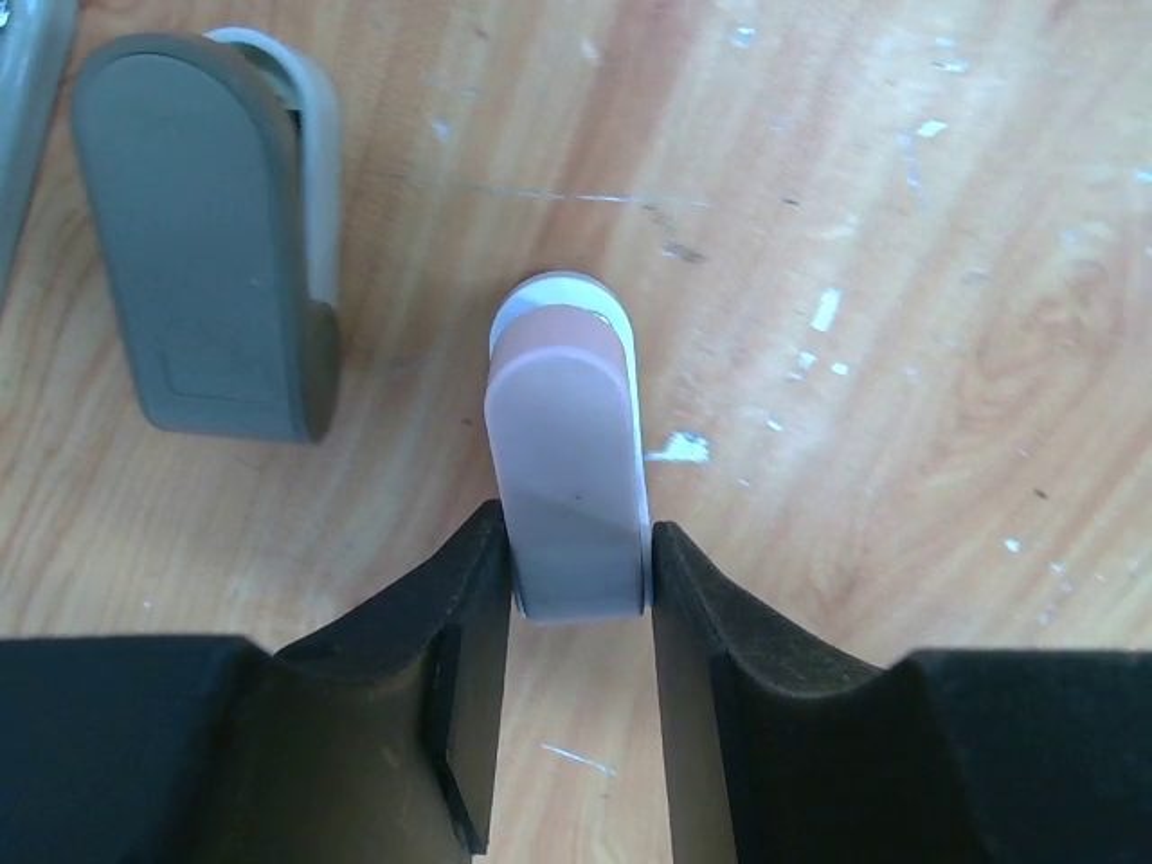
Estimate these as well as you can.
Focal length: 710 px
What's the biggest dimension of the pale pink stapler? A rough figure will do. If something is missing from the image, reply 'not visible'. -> Judging from the image, the pale pink stapler is about 0.06 m long.
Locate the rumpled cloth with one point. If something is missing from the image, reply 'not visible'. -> not visible
